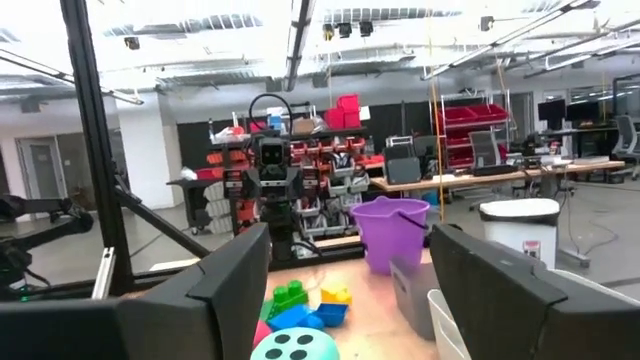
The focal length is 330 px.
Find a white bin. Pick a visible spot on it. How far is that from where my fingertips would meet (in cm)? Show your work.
Where the fingertips would meet: at (353, 237), depth ≈ 10.9 cm
White bin: at (521, 219), depth ≈ 192.3 cm
Ahead = object depth - fingertip depth = 192.3 - 10.9 = 181.4 cm
Right of the fingertips ≈ 118.2 cm
Down from the fingertips ≈ 20.3 cm
Straight-line distance = sqrt(ahead^2 + right^2 + down^2) = sqrt(181.4^2 + 118.2^2 + 20.3^2) = 217.5 cm
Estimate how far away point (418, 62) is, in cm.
489.5
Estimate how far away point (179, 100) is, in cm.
486.7
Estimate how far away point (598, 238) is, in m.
2.901
